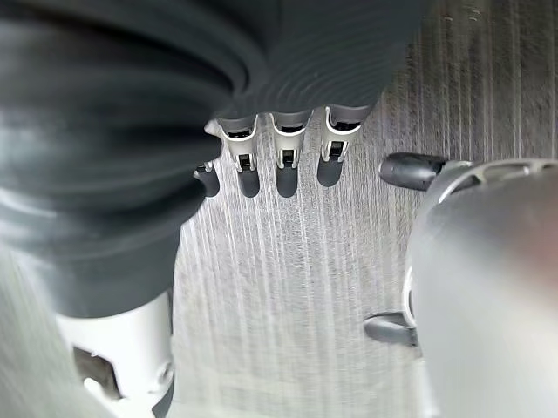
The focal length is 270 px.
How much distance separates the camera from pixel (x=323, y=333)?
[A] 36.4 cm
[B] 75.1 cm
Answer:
B
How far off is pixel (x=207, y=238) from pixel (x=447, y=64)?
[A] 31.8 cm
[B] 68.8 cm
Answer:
B
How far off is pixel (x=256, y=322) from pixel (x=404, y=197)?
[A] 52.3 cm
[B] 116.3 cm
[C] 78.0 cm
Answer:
A
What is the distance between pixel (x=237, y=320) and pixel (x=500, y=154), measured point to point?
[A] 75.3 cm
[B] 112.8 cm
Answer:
A
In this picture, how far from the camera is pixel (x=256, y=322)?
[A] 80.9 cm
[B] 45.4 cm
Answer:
A
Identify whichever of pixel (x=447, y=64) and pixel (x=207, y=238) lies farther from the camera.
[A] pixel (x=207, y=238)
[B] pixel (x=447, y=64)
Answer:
A
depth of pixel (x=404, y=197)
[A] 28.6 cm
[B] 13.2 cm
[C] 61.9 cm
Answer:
C
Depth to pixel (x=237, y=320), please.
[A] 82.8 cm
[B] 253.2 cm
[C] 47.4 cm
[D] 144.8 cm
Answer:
A
